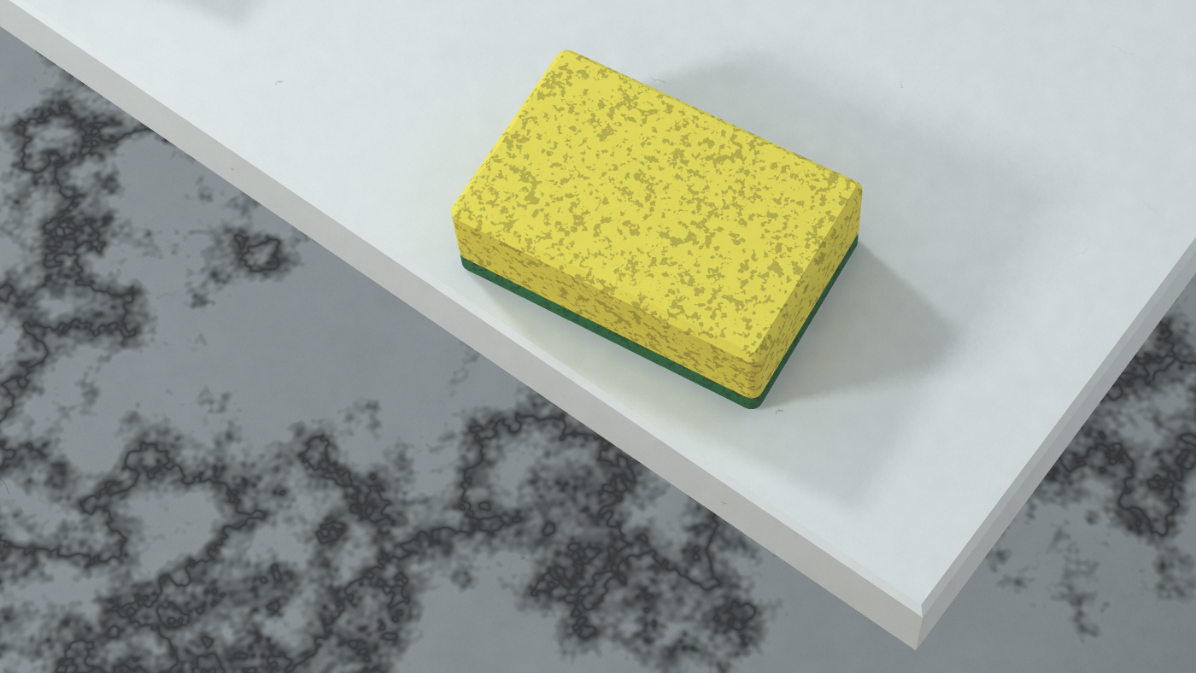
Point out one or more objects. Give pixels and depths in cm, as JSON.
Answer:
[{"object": "sponge", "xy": [659, 226], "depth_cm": 63.9}]

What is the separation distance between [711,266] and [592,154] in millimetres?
48

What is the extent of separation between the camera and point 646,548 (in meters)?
1.455

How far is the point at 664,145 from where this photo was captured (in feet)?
2.134

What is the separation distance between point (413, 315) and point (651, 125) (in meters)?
0.896

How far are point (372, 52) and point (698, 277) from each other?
0.141m

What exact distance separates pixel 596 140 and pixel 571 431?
85.0 centimetres

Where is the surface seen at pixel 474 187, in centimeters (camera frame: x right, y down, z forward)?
(-3.4, -4.1, 64.8)

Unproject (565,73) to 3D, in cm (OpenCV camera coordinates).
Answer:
(-0.9, -7.5, 66.3)

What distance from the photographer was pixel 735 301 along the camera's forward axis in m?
0.627

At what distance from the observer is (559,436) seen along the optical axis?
149.3 centimetres

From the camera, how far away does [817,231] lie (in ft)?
2.086

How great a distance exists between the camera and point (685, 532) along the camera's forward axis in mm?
1459

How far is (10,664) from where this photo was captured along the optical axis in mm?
1442

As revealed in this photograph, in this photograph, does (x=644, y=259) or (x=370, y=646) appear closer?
(x=644, y=259)

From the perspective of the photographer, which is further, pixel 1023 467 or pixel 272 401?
pixel 272 401

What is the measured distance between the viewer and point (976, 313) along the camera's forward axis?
658 millimetres

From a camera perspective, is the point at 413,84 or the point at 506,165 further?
the point at 413,84
